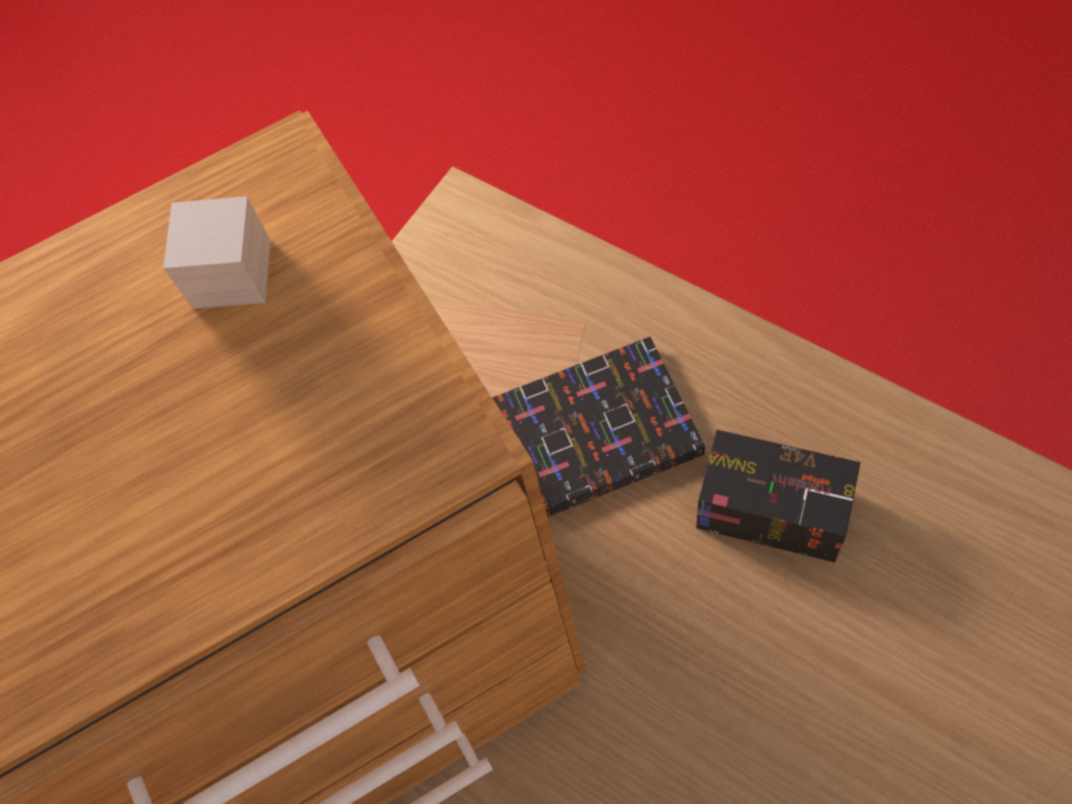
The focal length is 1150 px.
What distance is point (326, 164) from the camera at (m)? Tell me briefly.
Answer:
Looks like 0.682 m.
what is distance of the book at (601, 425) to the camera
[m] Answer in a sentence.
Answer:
That's 1.075 m.
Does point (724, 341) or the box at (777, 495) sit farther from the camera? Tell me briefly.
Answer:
Point (724, 341), by depth.
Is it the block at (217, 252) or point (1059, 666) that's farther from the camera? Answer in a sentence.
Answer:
Point (1059, 666) is the farther one.
